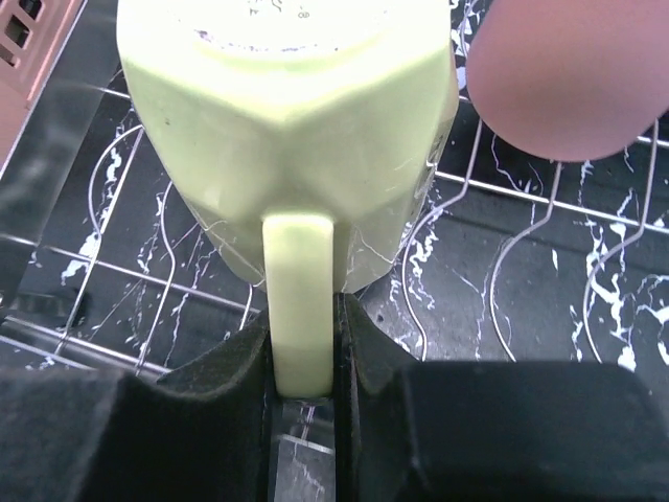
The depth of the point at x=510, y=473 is 2.9 centimetres.
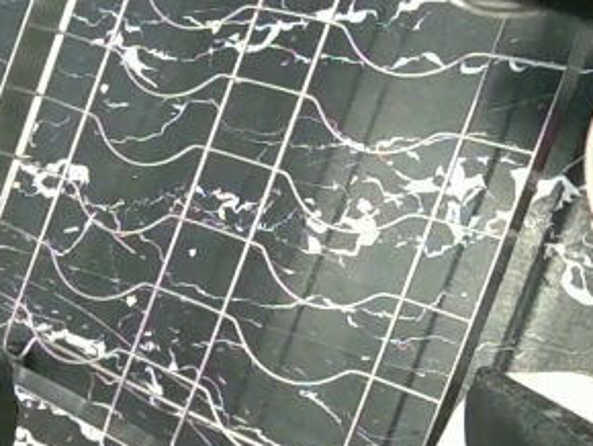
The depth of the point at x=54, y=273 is 49.4 centimetres.
